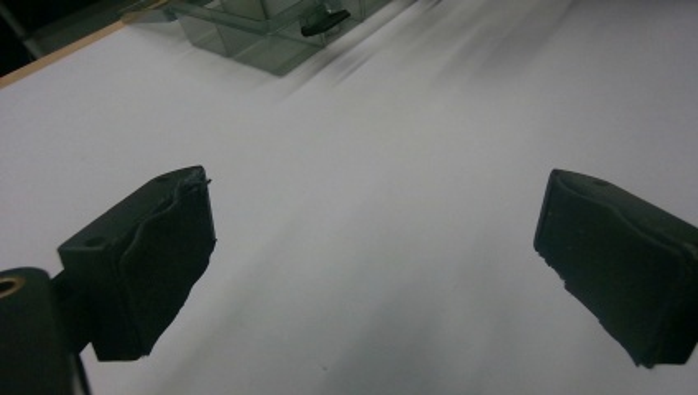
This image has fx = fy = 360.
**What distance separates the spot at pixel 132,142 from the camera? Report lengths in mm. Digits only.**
238

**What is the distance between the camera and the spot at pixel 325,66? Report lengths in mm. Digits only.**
265

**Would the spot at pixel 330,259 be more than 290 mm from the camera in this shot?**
no

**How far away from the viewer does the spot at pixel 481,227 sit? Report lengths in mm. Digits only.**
154

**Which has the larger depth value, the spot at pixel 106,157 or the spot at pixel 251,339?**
spot at pixel 106,157

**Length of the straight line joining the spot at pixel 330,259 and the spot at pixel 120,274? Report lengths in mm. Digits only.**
97

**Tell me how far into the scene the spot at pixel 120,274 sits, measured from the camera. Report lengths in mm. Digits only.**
65

